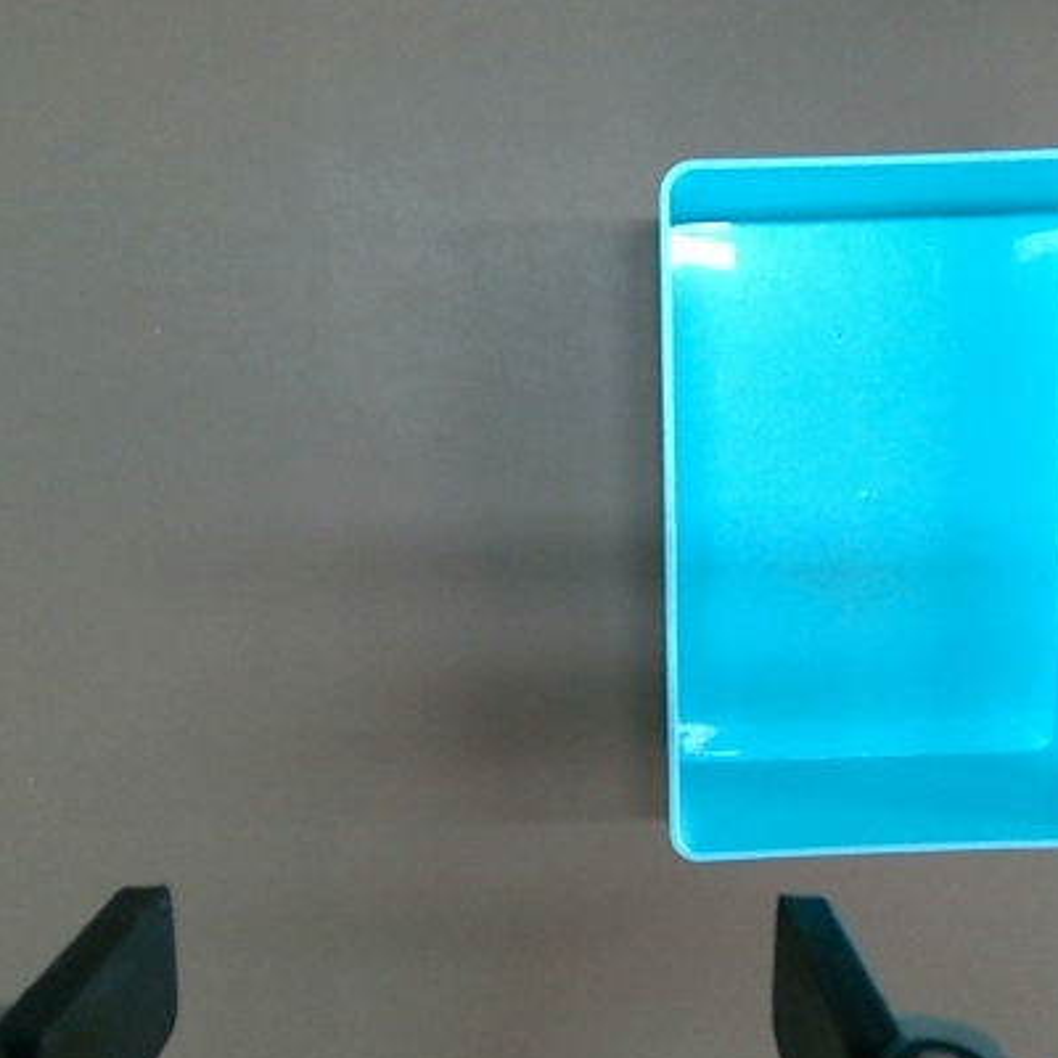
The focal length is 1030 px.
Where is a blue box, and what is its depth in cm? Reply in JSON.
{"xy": [929, 506], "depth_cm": 55.4}
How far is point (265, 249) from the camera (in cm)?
53.7
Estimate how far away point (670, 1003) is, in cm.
60.3
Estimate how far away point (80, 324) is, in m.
0.544
